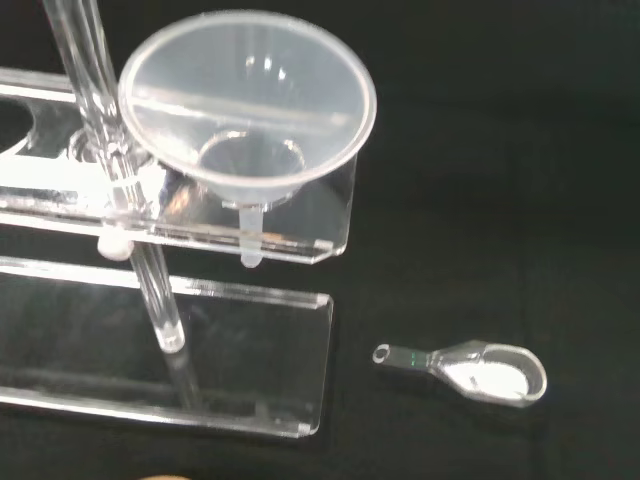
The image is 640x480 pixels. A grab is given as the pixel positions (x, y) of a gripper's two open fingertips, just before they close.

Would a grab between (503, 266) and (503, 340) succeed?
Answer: No

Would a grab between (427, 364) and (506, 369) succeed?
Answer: No

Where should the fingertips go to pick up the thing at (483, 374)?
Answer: [[482, 338], [487, 405]]

